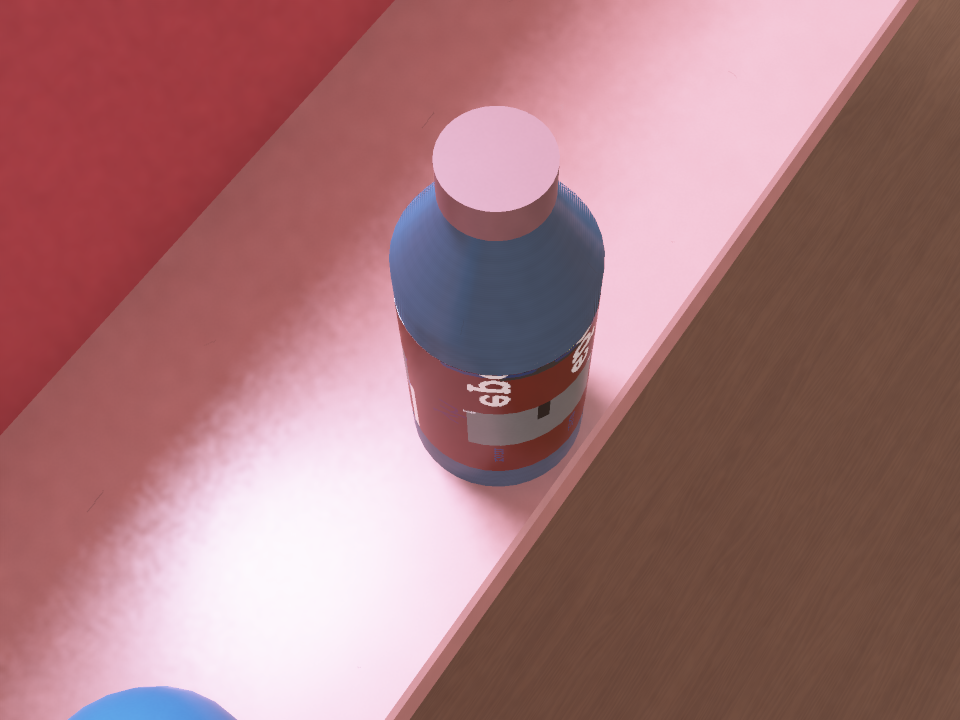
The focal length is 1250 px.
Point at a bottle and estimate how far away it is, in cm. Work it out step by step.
Position in the image: (497, 300)
Edges: (396, 311), (602, 280)
Apparent size = sqrt((602 - 396)^2 + (311 - 280)^2) = 208 px
Physical size ≈ 5.5 cm
Distance from the camera = focal length * physical size / apparent size = 1250 * 5.5 / 208 = 33.1 cm
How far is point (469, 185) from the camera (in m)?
0.291
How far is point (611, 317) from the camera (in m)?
0.442
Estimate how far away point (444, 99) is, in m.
0.484
